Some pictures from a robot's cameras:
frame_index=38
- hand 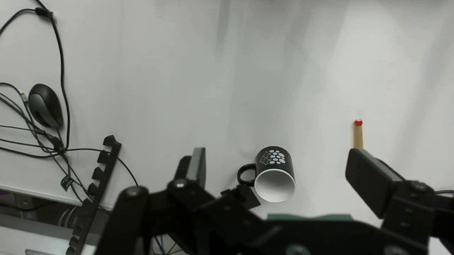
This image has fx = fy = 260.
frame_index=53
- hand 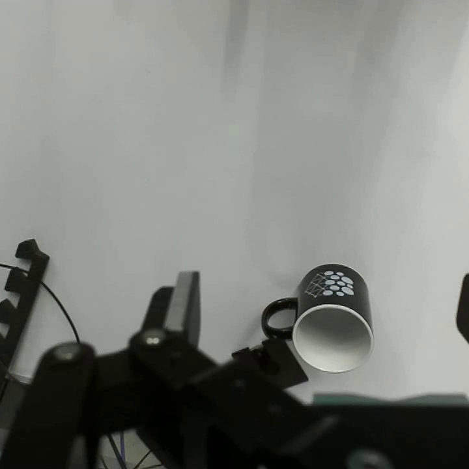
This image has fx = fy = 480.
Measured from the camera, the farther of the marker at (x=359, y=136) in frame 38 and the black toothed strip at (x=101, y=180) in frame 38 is the black toothed strip.
